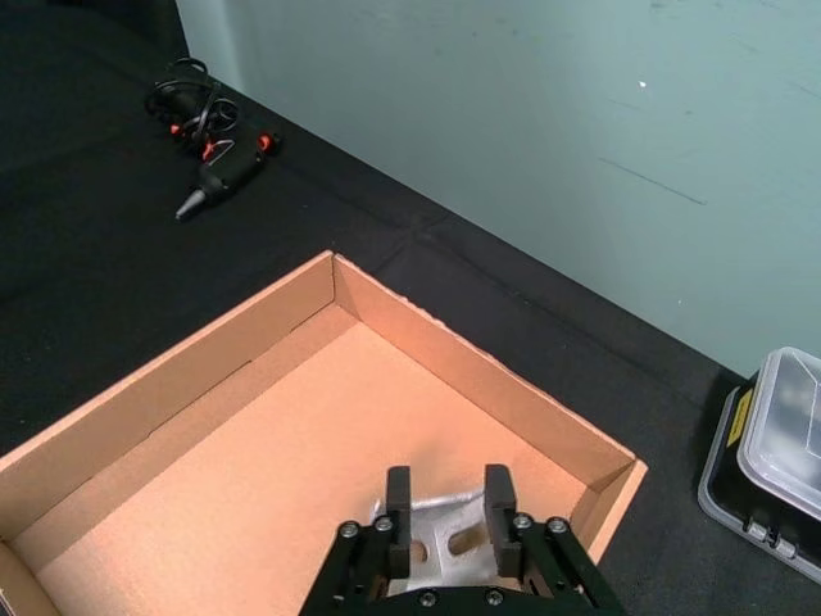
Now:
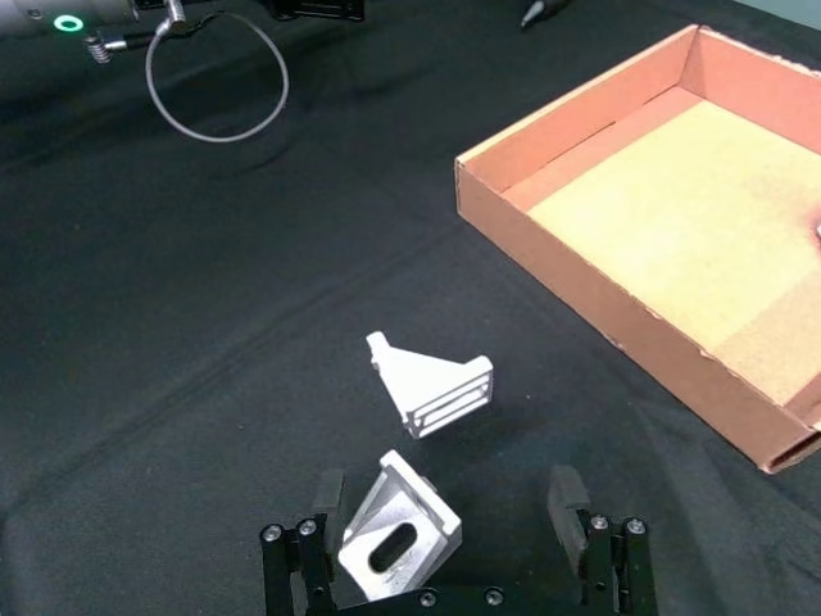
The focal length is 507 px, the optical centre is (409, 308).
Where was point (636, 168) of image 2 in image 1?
[261, 432]
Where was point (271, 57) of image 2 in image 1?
out of view
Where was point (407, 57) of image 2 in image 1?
[23, 258]
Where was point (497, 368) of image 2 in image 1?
out of view
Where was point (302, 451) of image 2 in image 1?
out of view
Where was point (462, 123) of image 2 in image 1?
[61, 367]
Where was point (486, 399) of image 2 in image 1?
out of view
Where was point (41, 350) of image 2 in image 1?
out of view
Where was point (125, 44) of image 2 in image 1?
out of view
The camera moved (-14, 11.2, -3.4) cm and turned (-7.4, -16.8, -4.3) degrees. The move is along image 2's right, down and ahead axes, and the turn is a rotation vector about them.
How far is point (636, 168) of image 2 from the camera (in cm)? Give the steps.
Same point in image 1: (261, 432)
Lens distortion: small
With the camera's turn undone = (261, 432) rotated by (7.4, 16.8, 4.3) degrees = (409, 355)
Disparity in x = 409 - 636 = -227 px
Pixels from centre = 409 - 409 = 0 px
Depth = (focal length * move right - pixels from centre * move ahead) / disparity = (507 * (-14) - 0 * (-3.4)) / (-227) = (-7098 - 0) / (-227) = -7098 / (-227) = 31.3 cm
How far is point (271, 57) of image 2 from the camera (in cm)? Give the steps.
Same point in image 1: out of view, so can't triangulate
Estimated depth: about 42.3 cm
